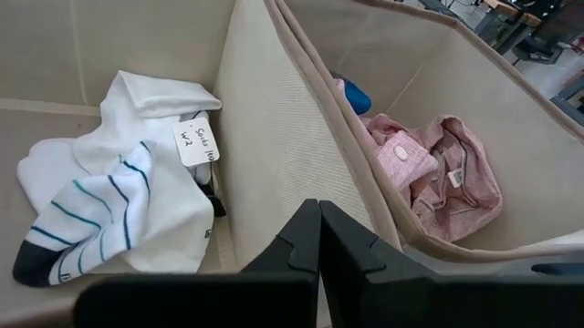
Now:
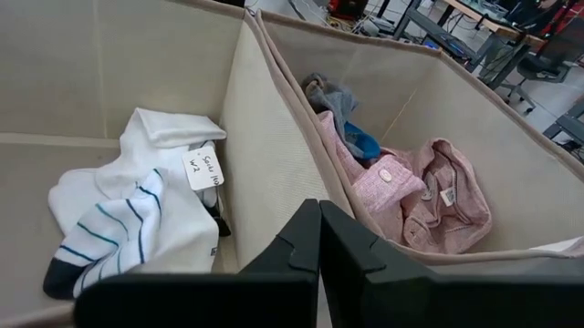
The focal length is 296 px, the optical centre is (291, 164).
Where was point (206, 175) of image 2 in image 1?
[200, 149]
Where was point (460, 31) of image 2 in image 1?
[458, 6]
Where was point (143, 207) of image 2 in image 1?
[129, 185]
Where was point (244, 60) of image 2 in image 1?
[243, 18]
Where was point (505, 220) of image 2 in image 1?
[516, 203]
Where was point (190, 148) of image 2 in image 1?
[181, 118]
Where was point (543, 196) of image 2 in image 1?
[560, 180]
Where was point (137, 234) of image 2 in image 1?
[122, 216]
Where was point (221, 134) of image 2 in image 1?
[216, 104]
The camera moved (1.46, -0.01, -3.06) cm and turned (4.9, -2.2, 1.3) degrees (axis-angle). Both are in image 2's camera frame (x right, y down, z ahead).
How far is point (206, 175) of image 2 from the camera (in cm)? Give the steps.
Same point in image 1: (200, 149)
Lens distortion: small
With the camera's turn undone = (200, 149) rotated by (-4.9, 2.2, -1.3) degrees = (212, 176)
Disparity in x = 212 − 206 = 6 px, too small to triangulate
Depth by eye ≈ 32.6 cm
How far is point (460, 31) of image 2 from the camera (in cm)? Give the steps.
Same point in image 1: (458, 6)
Lens distortion: small
With the camera's turn undone = (458, 6) rotated by (-4.9, 2.2, -1.3) degrees = (463, 30)
Disparity in x = 463 − 460 = 3 px, too small to triangulate
Depth by eye ≈ 348.8 cm
